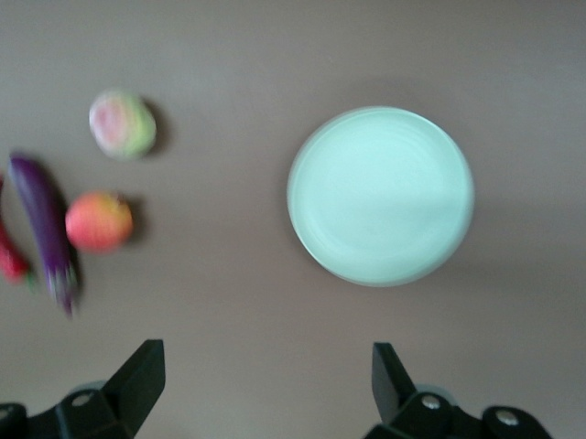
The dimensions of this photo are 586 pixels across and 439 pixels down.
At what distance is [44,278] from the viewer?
21.54 inches

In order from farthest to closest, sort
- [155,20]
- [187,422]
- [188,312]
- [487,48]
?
1. [187,422]
2. [188,312]
3. [155,20]
4. [487,48]

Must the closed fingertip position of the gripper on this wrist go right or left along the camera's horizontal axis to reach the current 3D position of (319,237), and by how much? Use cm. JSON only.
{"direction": "right", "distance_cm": 4.3}

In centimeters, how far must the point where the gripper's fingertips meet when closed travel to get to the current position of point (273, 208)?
33.3

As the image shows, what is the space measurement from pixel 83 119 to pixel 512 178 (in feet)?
1.889

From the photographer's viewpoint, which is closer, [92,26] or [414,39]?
[414,39]

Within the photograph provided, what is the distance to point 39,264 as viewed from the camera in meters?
0.542

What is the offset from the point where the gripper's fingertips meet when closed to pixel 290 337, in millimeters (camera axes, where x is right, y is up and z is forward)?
(4, -115, 364)

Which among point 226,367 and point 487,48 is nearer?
point 487,48

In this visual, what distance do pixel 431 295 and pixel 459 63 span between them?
0.991ft

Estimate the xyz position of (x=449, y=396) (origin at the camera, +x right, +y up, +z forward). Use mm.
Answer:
(228, -261, 521)

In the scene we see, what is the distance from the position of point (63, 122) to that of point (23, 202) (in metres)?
0.125

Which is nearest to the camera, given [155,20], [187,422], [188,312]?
[155,20]

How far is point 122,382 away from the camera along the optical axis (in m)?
0.116

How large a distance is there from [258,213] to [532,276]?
0.379 meters

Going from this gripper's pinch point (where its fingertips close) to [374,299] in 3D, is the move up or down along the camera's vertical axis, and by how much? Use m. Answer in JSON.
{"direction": "down", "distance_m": 0.052}

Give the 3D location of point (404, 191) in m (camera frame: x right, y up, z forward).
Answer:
(0.141, 0.038, 0.460)

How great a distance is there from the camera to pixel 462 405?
0.522m

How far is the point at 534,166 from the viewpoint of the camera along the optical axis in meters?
0.440

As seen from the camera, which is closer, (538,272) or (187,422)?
(538,272)

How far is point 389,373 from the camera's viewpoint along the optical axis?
121 mm

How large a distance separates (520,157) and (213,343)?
49.8 cm

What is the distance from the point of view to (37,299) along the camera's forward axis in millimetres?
557

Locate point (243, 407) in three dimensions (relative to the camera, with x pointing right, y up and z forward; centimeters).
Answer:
(-8.4, -29.9, 56.3)

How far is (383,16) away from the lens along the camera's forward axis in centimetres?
42.2

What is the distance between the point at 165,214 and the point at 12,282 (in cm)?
28.6

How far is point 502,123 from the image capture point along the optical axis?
433 mm
